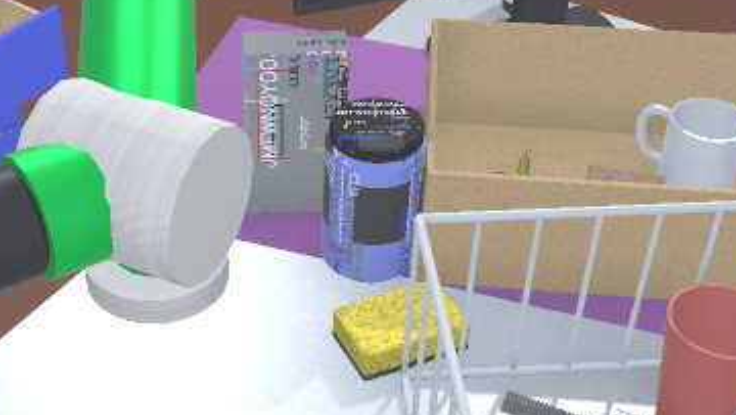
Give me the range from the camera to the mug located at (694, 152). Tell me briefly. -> About 47.4 in from the camera.
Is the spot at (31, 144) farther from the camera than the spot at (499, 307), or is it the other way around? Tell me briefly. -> the spot at (499, 307)
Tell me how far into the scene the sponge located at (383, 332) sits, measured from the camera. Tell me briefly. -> Estimated at 41.6 in.
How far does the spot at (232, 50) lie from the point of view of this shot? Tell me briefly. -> Somewhere near 57.4 in.
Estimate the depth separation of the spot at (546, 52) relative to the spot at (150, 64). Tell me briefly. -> Something like 20.9 in.
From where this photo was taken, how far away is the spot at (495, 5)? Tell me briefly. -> Approximately 61.5 in.
